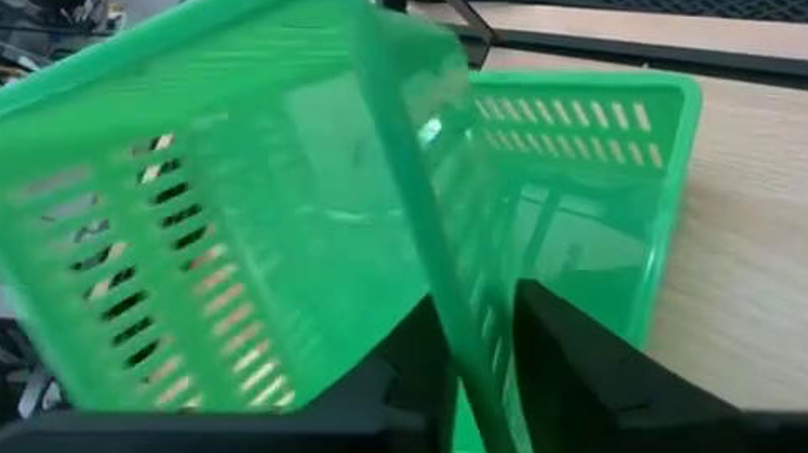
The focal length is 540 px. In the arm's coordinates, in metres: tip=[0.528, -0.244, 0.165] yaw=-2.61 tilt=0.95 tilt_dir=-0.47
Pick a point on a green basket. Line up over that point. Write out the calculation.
Green basket: at (252, 175)
Spot straight below the gripper: (654, 360)
Error right in the picture ≈ -0.075 m
Error up in the picture ≈ 0.048 m
Picture right, in the arm's axes = (cos(yaw), sin(yaw)) = (cos(-2.61), sin(-2.61)) = (-0.862, -0.507)
Picture up, in the arm's axes = (-sin(yaw), cos(yaw)) = (0.507, -0.862)
Move = error right × picture right + error up × picture up = -0.075 × (-0.862, -0.507) + 0.048 × (0.507, -0.862) = (0.089, -0.003) m
Goal = tip + move = (0.528, -0.244) + (0.089, -0.003) = (0.617, -0.247) m
Length of the move = √(0.089² + (-0.003)²) = 0.089 m
Lined up before the move (within 0.02 m)? 0.089 ≥ 0.02, so no
